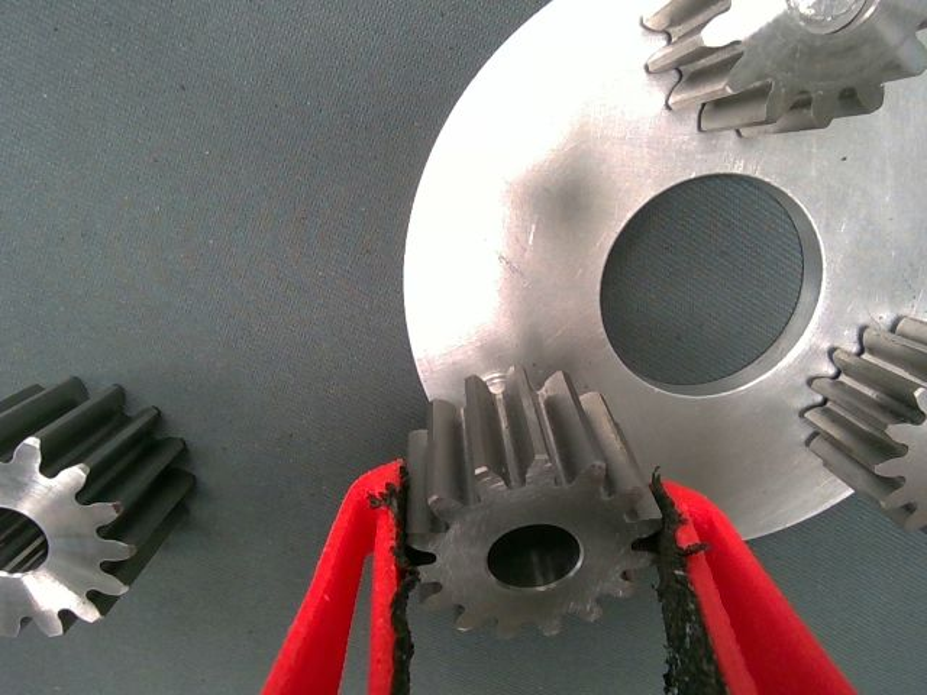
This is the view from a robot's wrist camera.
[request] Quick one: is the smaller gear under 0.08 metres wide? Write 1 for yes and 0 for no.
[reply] 1
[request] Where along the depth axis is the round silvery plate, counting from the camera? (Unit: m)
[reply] 0.126 metres
